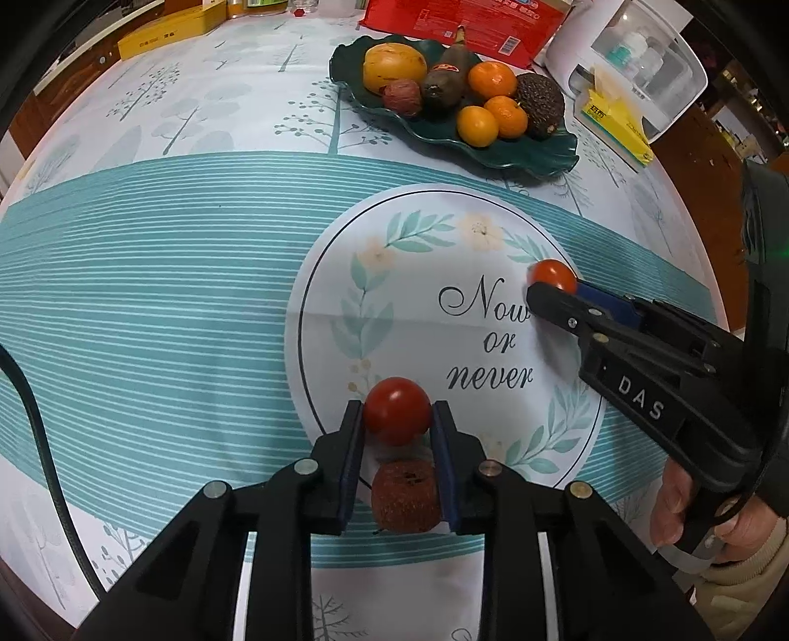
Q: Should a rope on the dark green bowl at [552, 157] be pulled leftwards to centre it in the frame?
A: yes
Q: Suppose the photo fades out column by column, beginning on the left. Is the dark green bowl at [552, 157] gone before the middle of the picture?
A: no
